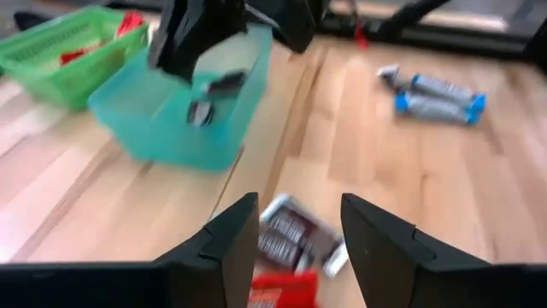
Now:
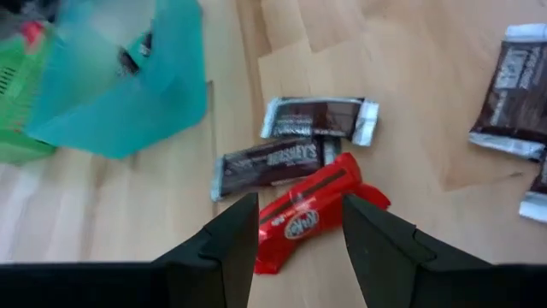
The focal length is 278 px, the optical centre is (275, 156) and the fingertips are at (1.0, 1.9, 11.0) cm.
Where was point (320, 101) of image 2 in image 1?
[313, 222]
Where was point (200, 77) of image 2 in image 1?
[239, 139]
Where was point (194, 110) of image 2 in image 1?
[222, 160]
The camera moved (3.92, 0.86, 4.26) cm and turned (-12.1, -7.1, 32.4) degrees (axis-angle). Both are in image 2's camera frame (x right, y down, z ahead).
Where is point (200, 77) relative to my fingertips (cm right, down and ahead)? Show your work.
In image 1: (239, 139)
Lens distortion: small
Corrected for the turn = (239, 139) rotated by (12.1, 7.1, -32.4) degrees = (251, 95)
Disparity in x = 251 - 200 = 51 px
Pixels from centre = 251 - 275 = -24 px
Depth = (focal length * move right - pixels from centre * move ahead) / disparity = (278 * 3.92 - (-24) * 4.26) / 51 = (1089.76 - (-102.24)) / 51 = 1192 / 51 = 23.4 cm
Right of the camera = (x - centre x) * depth / focal length = (200 - 275) * 23.4 / 278 = -6.3 cm
Down from the camera = (y - centre y) * depth / focal length = (77 - 156) * 23.4 / 278 = -6.6 cm
From the fingertips = (right, down, depth) - fingertips = (-6.3, -6.6, 23.4) - (1.0, 1.9, 11.0) = (-7.3, -8.5, 12.4) cm
Between the fingers? no
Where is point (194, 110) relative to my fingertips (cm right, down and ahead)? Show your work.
In image 1: (222, 160)
Lens distortion: small
Corrected for the turn = (222, 160) rotated by (12.1, 7.1, -32.4) degrees = (249, 122)
Disparity in x = 249 - 194 = 55 px
Pixels from centre = 249 - 275 = -26 px
Depth = (focal length * move right - pixels from centre * move ahead) / disparity = (278 * 3.92 - (-26) * 4.26) / 55 = (1089.76 - (-110.76)) / 55 = 1200.52 / 55 = 21.8 cm
Right of the camera = (x - centre x) * depth / focal length = (194 - 275) * 21.8 / 278 = -6.4 cm
Down from the camera = (y - centre y) * depth / focal length = (110 - 156) * 21.8 / 278 = -3.6 cm
From the fingertips = (right, down, depth) - fingertips = (-6.4, -3.6, 21.8) - (1.0, 1.9, 11.0) = (-7.4, -5.5, 10.8) cm
Between the fingers? no
